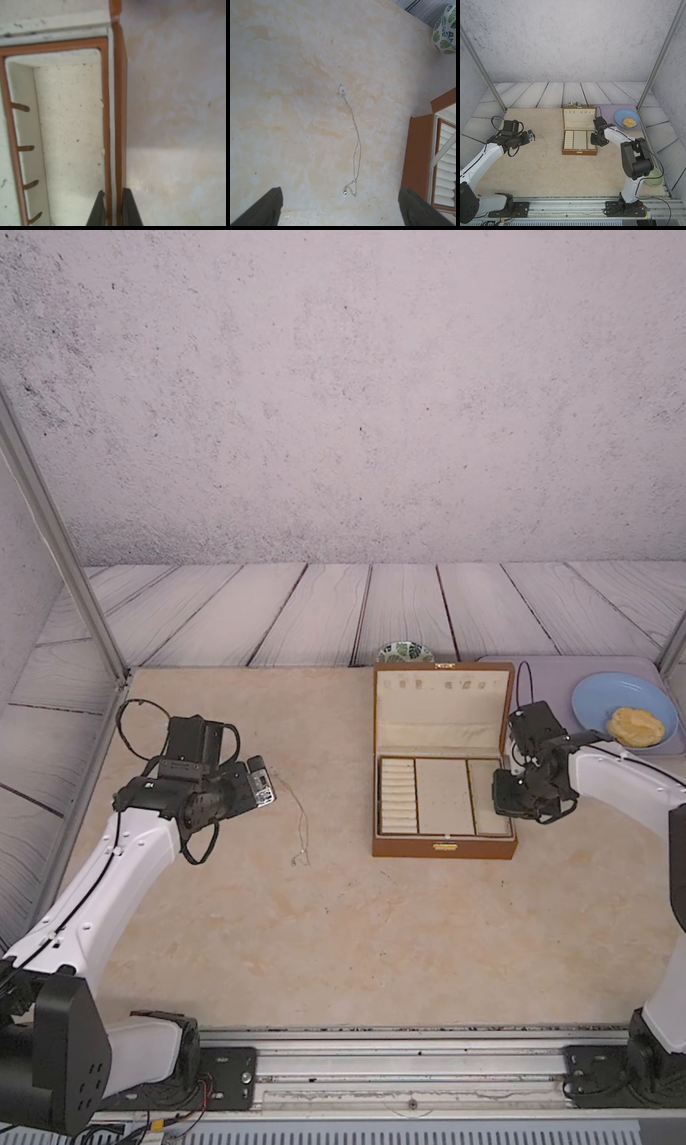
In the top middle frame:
Please estimate how far the brown jewelry box near 418,153 lies ahead of the gripper tips along its pointing axis.
Answer:
It's 142 mm.
In which direction and by how much should the end effector translate sideways to align with the brown jewelry box near 418,153?
Answer:
I'd say 168 mm to the right.
